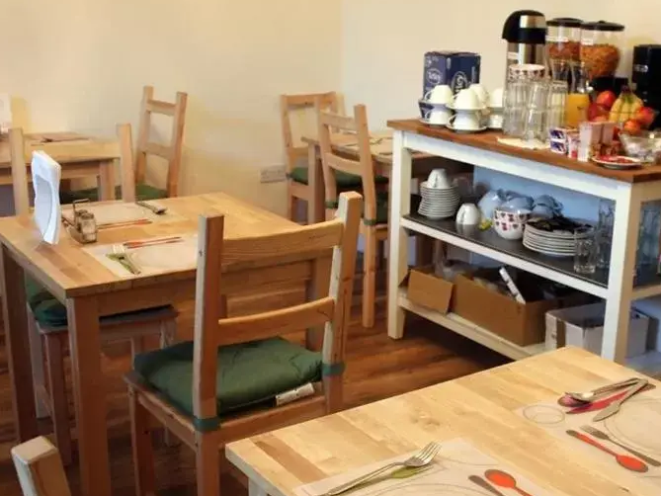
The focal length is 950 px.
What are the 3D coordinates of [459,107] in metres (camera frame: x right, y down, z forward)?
(0.45, -0.48, 3.26)

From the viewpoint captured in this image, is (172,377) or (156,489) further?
(156,489)

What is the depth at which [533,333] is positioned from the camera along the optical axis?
3.18m

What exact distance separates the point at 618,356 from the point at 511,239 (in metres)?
0.66

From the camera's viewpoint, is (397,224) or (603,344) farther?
(397,224)

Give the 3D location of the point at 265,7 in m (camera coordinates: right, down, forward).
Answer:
(-0.32, -1.20, 4.78)

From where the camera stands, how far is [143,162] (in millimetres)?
4385

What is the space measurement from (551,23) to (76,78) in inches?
86.4

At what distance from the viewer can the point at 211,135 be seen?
188 inches

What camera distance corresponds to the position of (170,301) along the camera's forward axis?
2207 mm

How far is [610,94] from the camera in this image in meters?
3.04

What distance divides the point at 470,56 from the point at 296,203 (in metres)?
1.68

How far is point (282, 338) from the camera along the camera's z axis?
2.51 metres

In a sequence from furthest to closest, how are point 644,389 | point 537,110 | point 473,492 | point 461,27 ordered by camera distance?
point 461,27
point 537,110
point 644,389
point 473,492

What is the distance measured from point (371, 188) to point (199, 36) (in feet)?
4.77

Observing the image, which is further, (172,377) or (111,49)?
(111,49)

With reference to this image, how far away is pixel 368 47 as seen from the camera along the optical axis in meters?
4.79

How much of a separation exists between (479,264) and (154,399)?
2.01m

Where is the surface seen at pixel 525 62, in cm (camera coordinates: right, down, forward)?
(67, -64, 326)

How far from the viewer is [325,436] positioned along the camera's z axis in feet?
4.60

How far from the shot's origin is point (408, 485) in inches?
49.7

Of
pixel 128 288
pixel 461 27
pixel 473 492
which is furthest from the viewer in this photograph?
pixel 461 27

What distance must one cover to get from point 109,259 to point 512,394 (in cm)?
111
